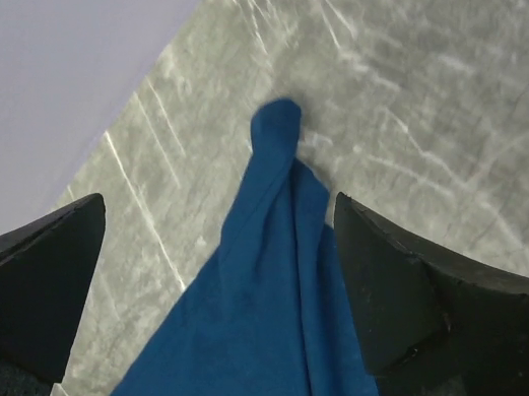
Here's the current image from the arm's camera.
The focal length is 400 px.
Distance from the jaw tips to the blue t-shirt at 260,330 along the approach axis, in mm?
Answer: 10 mm
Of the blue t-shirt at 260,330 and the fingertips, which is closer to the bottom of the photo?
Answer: The blue t-shirt at 260,330
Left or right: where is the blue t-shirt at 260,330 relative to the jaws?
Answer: Right
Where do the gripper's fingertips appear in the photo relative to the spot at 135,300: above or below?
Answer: Above
